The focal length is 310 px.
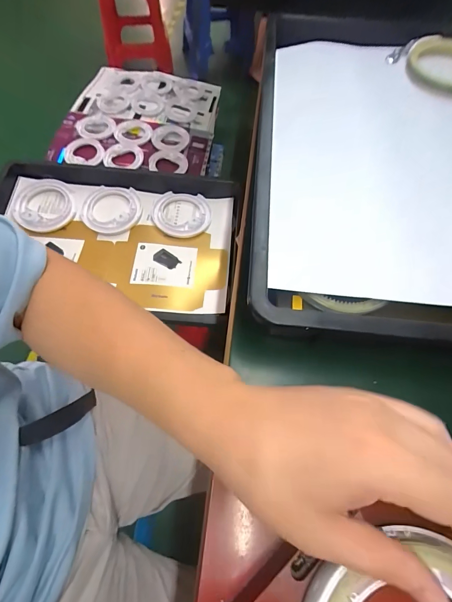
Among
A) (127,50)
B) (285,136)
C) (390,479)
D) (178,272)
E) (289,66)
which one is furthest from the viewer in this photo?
(127,50)

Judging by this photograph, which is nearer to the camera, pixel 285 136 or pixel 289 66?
pixel 289 66

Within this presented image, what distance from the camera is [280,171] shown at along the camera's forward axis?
65.2 centimetres

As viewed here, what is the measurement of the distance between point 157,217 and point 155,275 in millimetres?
150

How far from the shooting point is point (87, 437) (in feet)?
1.34

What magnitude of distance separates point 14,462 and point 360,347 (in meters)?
0.37

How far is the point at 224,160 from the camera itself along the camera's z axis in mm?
1532

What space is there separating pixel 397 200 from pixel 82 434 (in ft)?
2.41

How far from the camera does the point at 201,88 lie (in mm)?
1372

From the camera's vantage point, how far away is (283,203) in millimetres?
726

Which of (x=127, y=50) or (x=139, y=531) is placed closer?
(x=139, y=531)

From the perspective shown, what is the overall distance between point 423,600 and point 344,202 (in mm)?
673

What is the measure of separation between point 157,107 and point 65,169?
72.0cm

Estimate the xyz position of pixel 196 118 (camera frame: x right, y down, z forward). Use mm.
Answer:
(-123, -766, 1309)

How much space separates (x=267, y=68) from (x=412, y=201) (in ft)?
1.45

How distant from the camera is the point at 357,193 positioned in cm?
67.3

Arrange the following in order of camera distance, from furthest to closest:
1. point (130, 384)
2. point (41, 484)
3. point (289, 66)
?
point (289, 66), point (41, 484), point (130, 384)

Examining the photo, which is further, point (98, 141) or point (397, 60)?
point (98, 141)

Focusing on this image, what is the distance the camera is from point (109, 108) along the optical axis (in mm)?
1250

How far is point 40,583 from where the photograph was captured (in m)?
0.32

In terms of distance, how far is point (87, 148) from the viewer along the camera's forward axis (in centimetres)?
107.8

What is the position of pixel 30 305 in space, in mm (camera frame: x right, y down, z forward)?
(-165, 4, 263)

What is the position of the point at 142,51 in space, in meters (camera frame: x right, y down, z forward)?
(-0.433, -1.297, 1.615)
